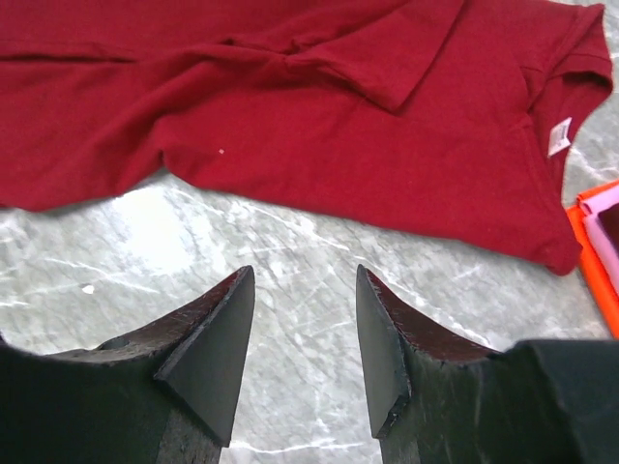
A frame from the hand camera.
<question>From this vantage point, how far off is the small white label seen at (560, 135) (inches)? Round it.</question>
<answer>around 12 inches</answer>
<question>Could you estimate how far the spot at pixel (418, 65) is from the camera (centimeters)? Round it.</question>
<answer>around 32 centimeters</answer>
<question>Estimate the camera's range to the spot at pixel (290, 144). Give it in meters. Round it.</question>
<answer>around 0.31 meters</answer>
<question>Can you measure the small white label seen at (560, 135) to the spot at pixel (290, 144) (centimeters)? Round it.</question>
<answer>around 22 centimeters</answer>
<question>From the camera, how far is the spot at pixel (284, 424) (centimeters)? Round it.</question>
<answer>around 29 centimeters</answer>
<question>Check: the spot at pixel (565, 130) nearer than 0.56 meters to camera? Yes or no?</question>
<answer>yes</answer>
